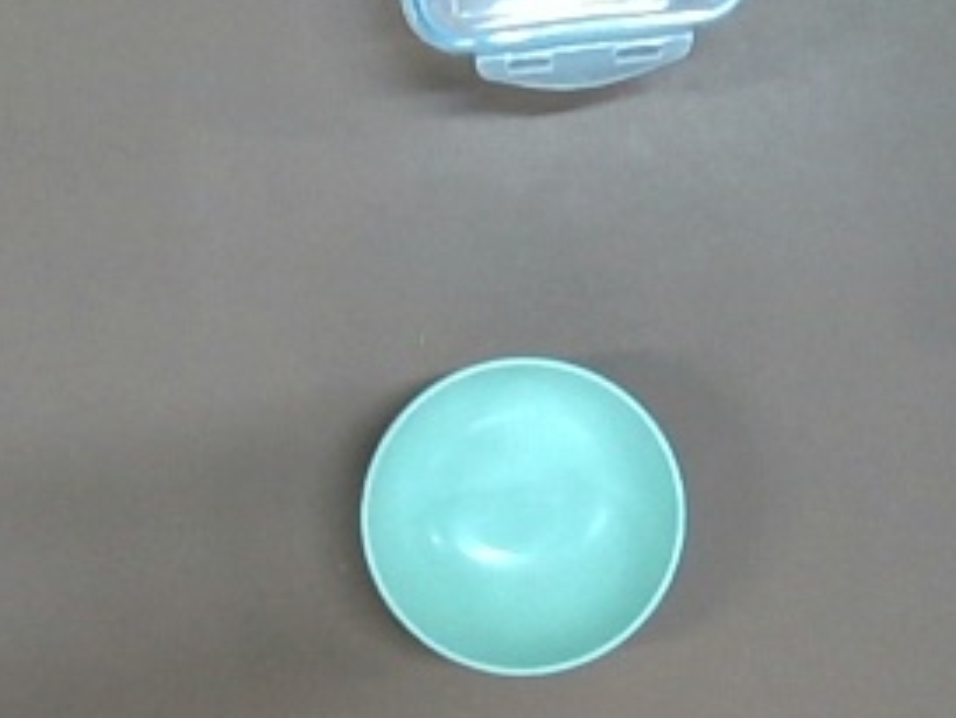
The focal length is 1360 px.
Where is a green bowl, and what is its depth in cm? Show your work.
Position in the image: (523, 488)
Edges: (362, 516), (684, 516)
Apparent size = 684 - 362 = 322 px
Real size ≈ 13.9 cm
Distance = focal length * real size / apparent size = 1360 * 13.9 / 322 = 58.7 cm
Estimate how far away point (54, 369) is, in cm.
60.6
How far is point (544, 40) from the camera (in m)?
0.54
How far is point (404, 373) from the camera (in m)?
0.61
